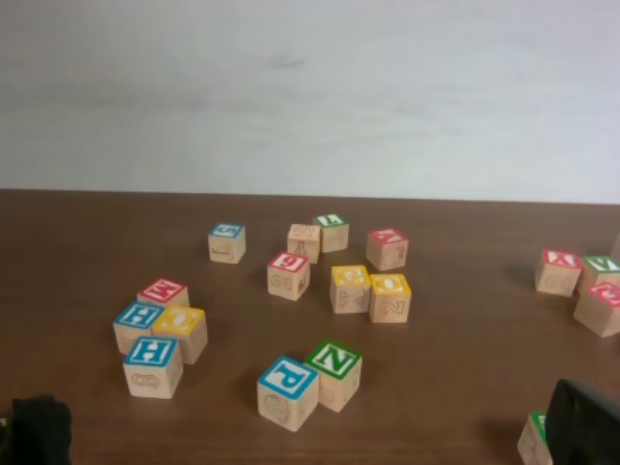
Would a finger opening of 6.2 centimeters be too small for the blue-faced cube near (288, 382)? Nope
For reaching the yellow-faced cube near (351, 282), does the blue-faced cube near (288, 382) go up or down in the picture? Up
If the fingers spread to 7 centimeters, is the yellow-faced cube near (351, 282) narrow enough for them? Yep
